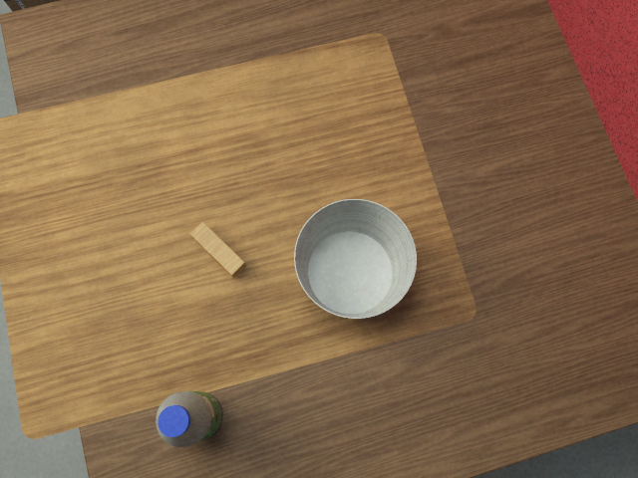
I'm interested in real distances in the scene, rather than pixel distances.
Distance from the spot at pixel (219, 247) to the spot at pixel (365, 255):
19 cm
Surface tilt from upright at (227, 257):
90 deg
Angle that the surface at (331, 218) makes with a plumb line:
10 deg
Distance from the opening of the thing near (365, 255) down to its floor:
9 cm
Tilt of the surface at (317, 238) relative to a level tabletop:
79 deg
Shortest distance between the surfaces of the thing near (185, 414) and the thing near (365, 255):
16 cm
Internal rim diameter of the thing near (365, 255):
14 cm
